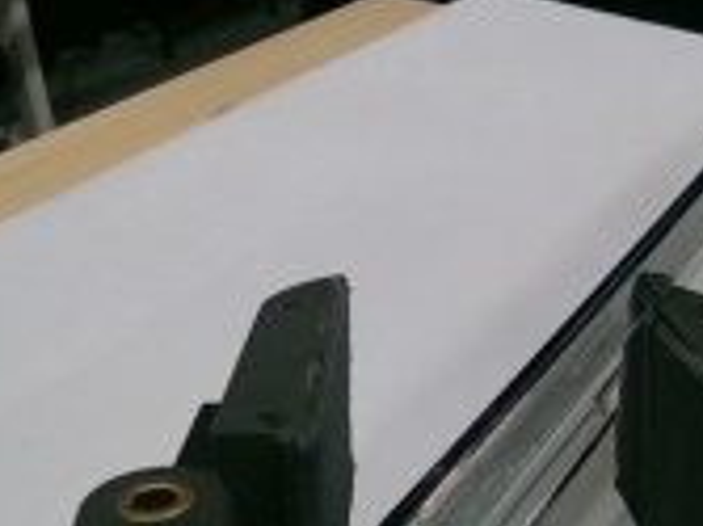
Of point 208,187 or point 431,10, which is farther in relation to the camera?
point 431,10

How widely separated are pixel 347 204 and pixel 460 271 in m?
0.07

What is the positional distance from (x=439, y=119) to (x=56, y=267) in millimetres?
220

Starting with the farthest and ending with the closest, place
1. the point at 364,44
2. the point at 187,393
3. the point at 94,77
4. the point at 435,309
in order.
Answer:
the point at 94,77
the point at 364,44
the point at 435,309
the point at 187,393

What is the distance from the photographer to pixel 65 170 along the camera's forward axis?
516 mm

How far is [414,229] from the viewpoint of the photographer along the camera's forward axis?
41.5cm

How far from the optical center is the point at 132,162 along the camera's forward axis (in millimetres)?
474

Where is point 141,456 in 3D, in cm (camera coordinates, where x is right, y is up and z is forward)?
(-6.9, -6.4, 30.4)

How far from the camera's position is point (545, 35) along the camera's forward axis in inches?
23.91

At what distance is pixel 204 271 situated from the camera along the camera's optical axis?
392mm

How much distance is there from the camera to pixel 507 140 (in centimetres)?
48.5

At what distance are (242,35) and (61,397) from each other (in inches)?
88.89

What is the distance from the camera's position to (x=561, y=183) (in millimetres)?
448

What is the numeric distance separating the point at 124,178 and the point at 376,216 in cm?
13.0

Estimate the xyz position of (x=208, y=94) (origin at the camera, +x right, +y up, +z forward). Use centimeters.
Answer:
(-8.9, 10.6, 59.0)

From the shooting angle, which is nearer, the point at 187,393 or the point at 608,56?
the point at 187,393

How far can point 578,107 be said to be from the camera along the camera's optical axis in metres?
0.52

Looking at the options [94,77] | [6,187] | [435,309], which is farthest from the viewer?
[94,77]

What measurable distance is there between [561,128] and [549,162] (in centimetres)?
4.1

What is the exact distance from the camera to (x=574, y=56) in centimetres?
57.6

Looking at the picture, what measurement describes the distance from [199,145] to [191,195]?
0.05 m

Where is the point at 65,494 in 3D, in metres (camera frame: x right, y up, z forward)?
(-0.090, -0.073, 0.292)

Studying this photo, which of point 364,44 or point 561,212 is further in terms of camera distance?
point 364,44
